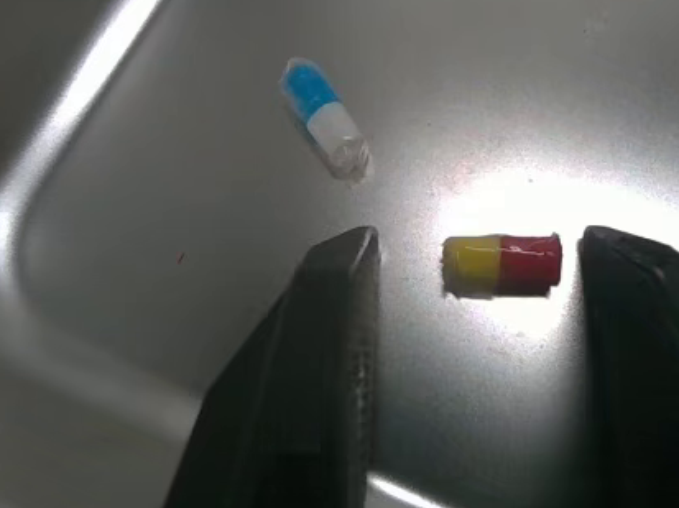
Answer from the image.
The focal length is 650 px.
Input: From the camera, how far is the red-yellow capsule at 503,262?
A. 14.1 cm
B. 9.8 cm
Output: B
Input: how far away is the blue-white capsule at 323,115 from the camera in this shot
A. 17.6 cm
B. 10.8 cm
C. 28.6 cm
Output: B
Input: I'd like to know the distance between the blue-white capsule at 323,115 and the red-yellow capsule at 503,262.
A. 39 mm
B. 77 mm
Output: A
